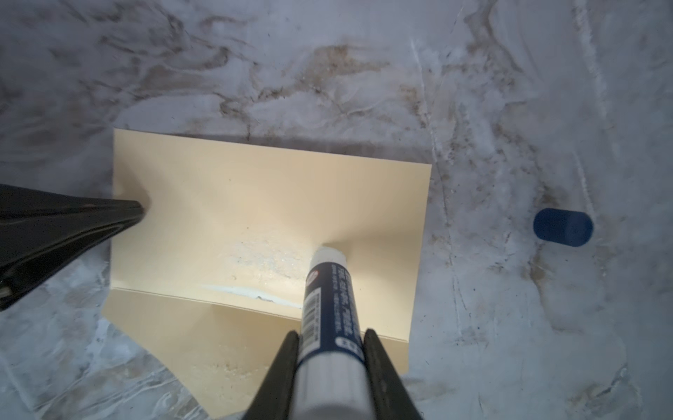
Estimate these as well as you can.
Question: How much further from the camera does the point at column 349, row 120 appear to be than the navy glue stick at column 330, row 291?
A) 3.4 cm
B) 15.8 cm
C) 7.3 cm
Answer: C) 7.3 cm

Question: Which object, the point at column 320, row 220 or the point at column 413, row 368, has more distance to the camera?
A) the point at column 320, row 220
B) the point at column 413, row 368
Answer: B) the point at column 413, row 368

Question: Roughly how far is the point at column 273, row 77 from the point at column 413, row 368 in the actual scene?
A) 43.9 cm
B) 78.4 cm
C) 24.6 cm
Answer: C) 24.6 cm

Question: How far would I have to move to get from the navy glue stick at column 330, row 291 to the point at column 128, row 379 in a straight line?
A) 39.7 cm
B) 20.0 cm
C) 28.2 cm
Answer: B) 20.0 cm

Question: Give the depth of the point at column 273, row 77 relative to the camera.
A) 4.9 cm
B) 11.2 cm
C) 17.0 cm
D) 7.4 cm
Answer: C) 17.0 cm

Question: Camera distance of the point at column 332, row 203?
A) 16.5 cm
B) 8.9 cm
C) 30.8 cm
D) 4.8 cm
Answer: A) 16.5 cm

